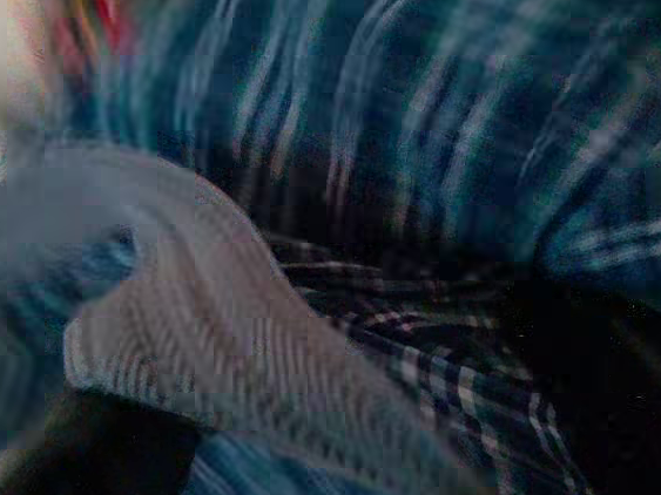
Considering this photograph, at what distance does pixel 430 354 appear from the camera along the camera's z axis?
8.2cm

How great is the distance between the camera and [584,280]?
7.5cm

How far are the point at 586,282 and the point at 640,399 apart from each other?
0.84 inches

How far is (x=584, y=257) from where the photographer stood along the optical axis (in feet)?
0.24

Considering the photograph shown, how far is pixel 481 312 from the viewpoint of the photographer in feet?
0.29

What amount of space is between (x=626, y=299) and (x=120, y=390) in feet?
0.24

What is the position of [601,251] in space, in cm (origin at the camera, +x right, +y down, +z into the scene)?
(4.2, 0.1, 7.2)

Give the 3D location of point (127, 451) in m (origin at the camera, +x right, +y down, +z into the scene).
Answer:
(-0.024, 0.024, 0.056)

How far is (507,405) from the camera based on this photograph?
0.246ft

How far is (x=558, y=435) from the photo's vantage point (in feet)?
0.23

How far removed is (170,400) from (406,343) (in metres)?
0.04

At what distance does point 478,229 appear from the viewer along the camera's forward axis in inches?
3.40

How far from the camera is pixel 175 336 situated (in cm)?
6.1

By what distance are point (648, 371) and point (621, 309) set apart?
0.040ft

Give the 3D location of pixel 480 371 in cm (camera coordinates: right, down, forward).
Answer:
(2.5, 2.1, 7.8)

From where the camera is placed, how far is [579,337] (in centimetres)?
7.1
